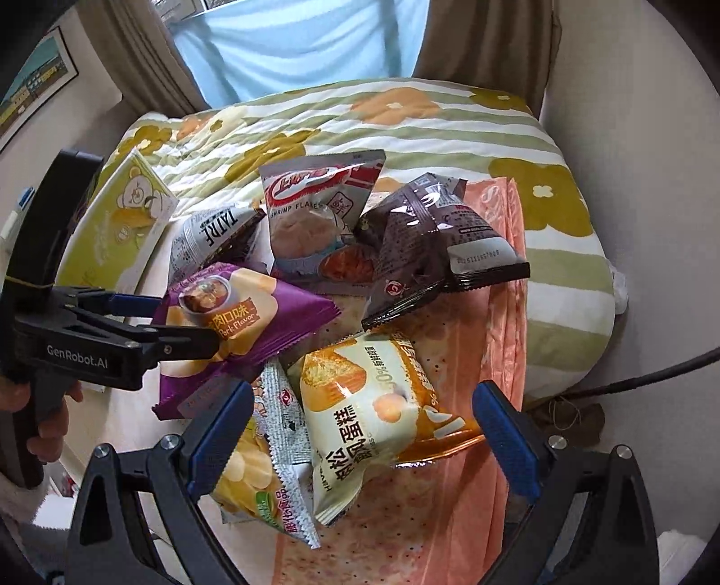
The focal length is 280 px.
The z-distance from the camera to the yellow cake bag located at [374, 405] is 5 inches.
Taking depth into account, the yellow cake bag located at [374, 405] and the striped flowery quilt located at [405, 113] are 34 inches apart.
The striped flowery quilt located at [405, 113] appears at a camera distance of 27 inches.
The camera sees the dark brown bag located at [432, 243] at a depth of 6 inches.
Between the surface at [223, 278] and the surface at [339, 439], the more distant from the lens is the surface at [223, 278].
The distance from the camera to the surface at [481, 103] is 27 inches.
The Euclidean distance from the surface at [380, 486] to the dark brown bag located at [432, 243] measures 7 inches.
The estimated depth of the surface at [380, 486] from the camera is 7 inches.
